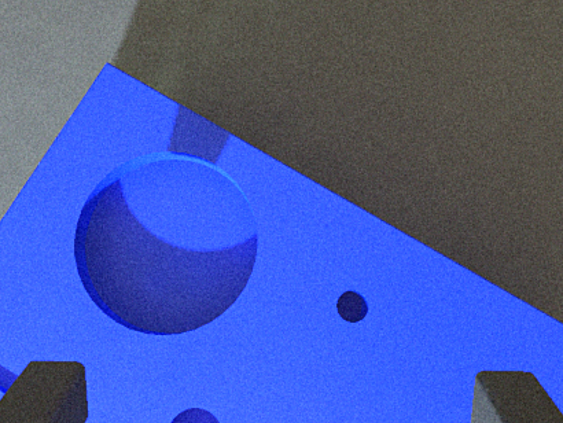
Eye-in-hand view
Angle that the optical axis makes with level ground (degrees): 82°
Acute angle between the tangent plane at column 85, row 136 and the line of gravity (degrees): 90°
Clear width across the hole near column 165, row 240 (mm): 45 millimetres
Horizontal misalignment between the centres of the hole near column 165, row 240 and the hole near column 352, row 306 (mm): 48 millimetres
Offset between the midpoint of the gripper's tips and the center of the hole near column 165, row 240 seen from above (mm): 42 millimetres
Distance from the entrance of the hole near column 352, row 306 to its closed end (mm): 11 millimetres
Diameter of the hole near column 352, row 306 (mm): 8 millimetres
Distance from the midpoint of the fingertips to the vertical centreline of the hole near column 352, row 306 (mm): 25 millimetres
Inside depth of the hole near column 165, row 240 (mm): 9 millimetres
